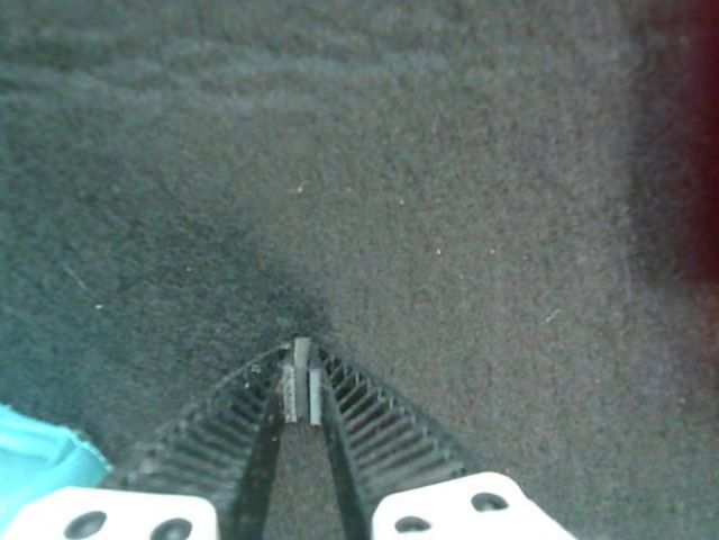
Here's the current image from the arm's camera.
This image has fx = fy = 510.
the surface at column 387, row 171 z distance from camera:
15 cm
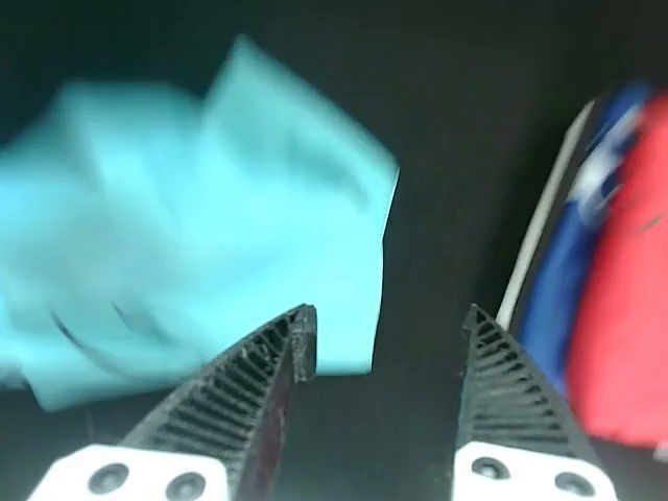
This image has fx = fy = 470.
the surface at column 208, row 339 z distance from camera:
27 cm
